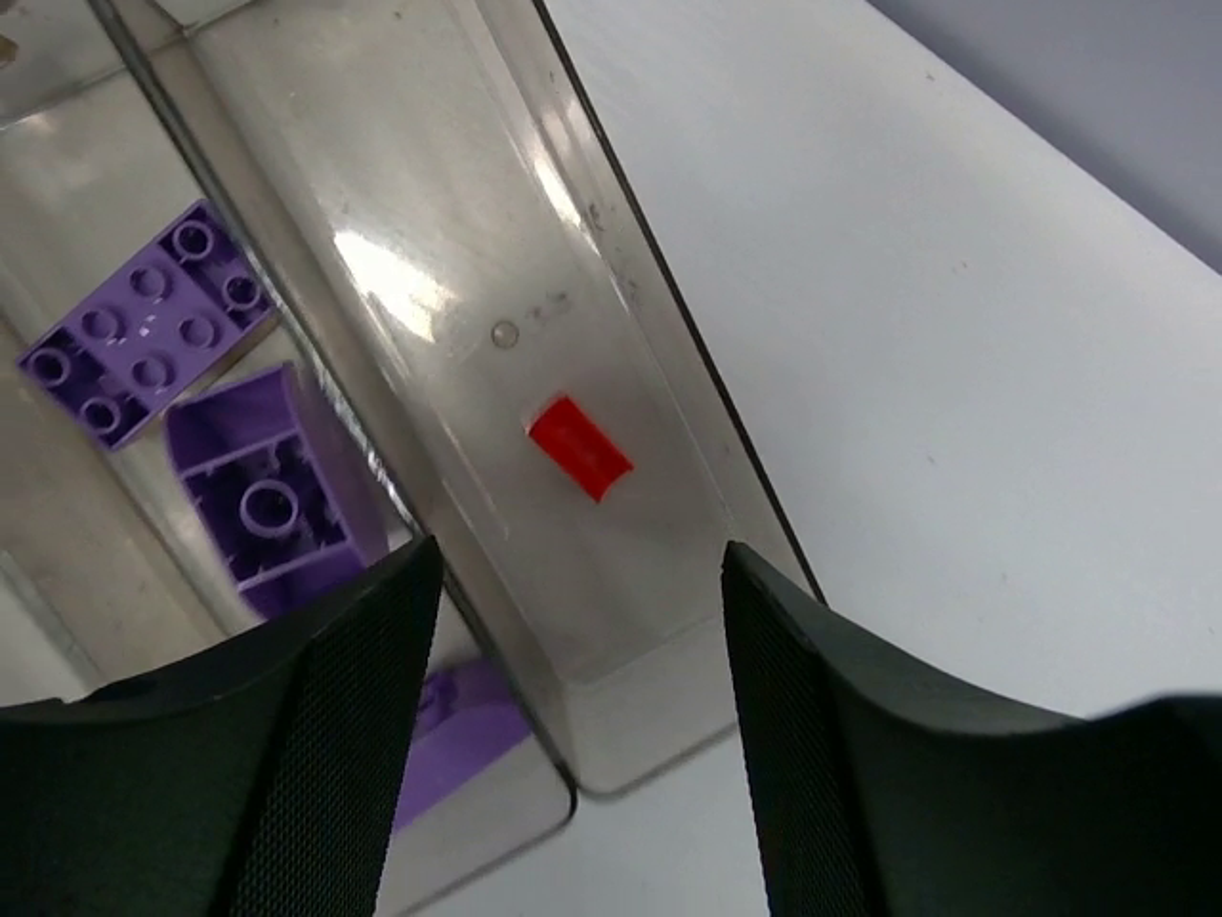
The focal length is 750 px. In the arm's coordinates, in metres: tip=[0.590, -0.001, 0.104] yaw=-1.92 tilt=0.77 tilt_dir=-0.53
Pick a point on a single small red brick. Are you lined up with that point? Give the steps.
Single small red brick: pixel (577, 446)
Where the gripper would land if lowered straight down: (546, 487)
Error right in the picture ≈ 0.008 m
Error up in the picture ≈ 0.014 m
Picture right, in the arm's axes = (cos(yaw), sin(yaw)) = (cos(-1.92), sin(-1.92)) = (-0.342, -0.940)
Picture up, in the arm's axes = (-sin(yaw), cos(yaw)) = (0.940, -0.342)
Move = error right * picture right + error up * picture up = 0.008 * (-0.342, -0.940) + 0.014 * (0.940, -0.342) = (0.010, -0.012) m
New position = tip + move = (0.590, -0.001) + (0.010, -0.012) = (0.600, -0.013) m
Length of the move = sqrt(0.010^2 + (-0.012)^2) = 0.016 m
Lined up (within 0.02 m)? 0.016 < 0.02, so yes
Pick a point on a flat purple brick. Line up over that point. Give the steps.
Flat purple brick: pixel (146, 321)
Where the gripper would land if lowered straight down: (546, 487)
Error right in the picture ≈ -0.102 m
Error up in the picture ≈ 0.047 m
Picture right, in the arm's axes = (cos(yaw), sin(yaw)) = (cos(-1.92), sin(-1.92)) = (-0.342, -0.940)
Picture up, in the arm's axes = (-sin(yaw), cos(yaw)) = (0.940, -0.342)
Move = error right * picture right + error up * picture up = -0.102 * (-0.342, -0.940) + 0.047 * (0.940, -0.342) = (0.079, 0.080) m
New position = tip + move = (0.590, -0.001) + (0.079, 0.080) = (0.669, 0.079) m
Length of the move = sqrt(0.079^2 + 0.080^2) = 0.112 m
Lined up before the move (within 0.02 m)? 0.112 >= 0.02, so no
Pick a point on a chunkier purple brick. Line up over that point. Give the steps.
Chunkier purple brick: pixel (270, 488)
Where the gripper would land if lowered straight down: (546, 487)
Error right in the picture ≈ -0.070 m
Error up in the picture ≈ 0.006 m
Picture right, in the arm's axes = (cos(yaw), sin(yaw)) = (cos(-1.92), sin(-1.92)) = (-0.342, -0.940)
Picture up, in the arm's axes = (-sin(yaw), cos(yaw)) = (0.940, -0.342)
Move = error right * picture right + error up * picture up = -0.070 * (-0.342, -0.940) + 0.006 * (0.940, -0.342) = (0.030, 0.064) m
New position = tip + move = (0.590, -0.001) + (0.030, 0.064) = (0.620, 0.063) m
Length of the move = sqrt(0.030^2 + 0.064^2) = 0.071 m
Lined up before the move (within 0.02 m)? 0.071 >= 0.02, so no
